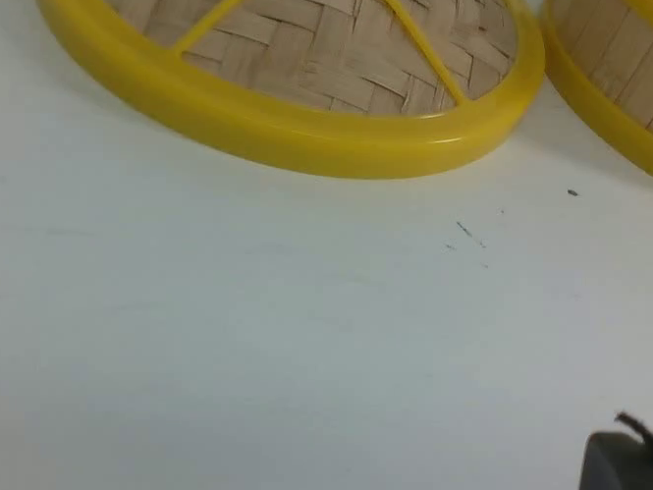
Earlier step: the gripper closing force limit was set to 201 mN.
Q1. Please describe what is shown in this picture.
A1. The picture shows parts of two round, yellow-rimmed woven items on a white surface with a few small dark marks, and a dark object partly visible in the lower right corner.

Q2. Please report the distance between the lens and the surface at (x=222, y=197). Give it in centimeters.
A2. 30.0

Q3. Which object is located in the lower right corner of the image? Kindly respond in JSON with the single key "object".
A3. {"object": "partly visible dark object with a thin protrusion at its top"}

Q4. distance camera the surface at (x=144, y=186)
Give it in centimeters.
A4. 29.3

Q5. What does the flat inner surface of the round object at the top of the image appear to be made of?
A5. It appears to be made of woven strips of bamboo or a similar plant material.

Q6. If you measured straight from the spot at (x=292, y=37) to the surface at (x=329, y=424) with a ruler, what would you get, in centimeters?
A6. 15.9

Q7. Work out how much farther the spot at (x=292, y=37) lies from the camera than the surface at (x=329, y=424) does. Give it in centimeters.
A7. 9.3

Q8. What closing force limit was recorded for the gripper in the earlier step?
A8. 201 mN

